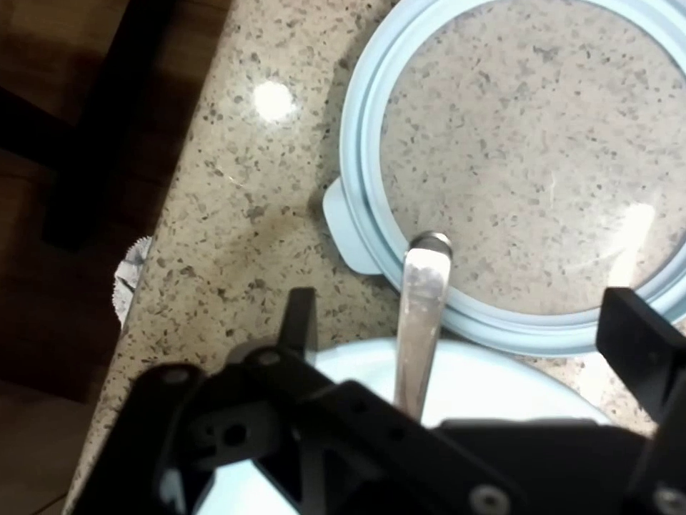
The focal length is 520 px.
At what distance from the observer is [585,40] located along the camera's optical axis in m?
0.25

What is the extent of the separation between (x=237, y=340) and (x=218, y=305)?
0.02m

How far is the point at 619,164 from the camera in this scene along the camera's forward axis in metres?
0.24

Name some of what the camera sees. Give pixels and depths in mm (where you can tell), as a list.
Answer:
- lid [546,157]: 243 mm
- bowl [489,378]
- spoon [422,314]

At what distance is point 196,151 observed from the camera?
25.3cm

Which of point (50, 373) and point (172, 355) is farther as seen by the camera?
point (50, 373)

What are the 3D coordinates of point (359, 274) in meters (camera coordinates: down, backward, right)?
(0.008, -0.243, 0.008)

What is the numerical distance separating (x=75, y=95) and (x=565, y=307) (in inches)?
49.43

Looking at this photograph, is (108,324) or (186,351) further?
(108,324)

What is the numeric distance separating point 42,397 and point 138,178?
472mm

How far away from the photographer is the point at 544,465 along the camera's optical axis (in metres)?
0.09

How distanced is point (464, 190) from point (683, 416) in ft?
0.55

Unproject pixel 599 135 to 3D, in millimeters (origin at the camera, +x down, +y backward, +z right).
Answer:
(-57, -242, 121)

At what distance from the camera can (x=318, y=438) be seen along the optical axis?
0.09m

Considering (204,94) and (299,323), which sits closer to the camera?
(299,323)

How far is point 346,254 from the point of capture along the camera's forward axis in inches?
9.13

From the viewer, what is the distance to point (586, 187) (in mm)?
241

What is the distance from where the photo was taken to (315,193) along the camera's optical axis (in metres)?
0.25
